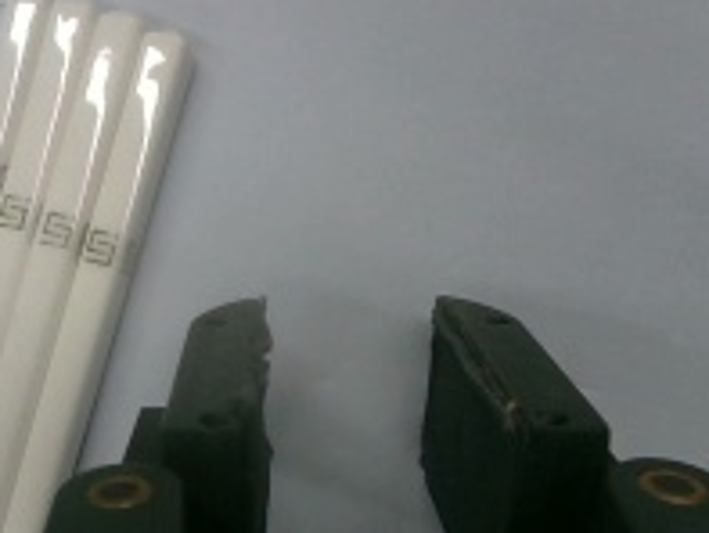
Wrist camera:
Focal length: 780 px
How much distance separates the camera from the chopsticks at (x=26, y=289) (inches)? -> From the viewpoint of this photo, the chopsticks at (x=26, y=289) is 4.2 in away.
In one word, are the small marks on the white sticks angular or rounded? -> Angular
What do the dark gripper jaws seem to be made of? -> They seem to be made of dark plastic or rubber.
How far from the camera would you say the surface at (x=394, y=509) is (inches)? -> The camera sees the surface at (x=394, y=509) at a depth of 4.2 in.
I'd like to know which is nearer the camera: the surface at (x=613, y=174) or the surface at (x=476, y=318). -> Of the surface at (x=613, y=174) and the surface at (x=476, y=318), the shallower in depth is the surface at (x=476, y=318).
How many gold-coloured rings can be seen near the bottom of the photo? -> Two rings
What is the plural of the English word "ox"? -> Oxen
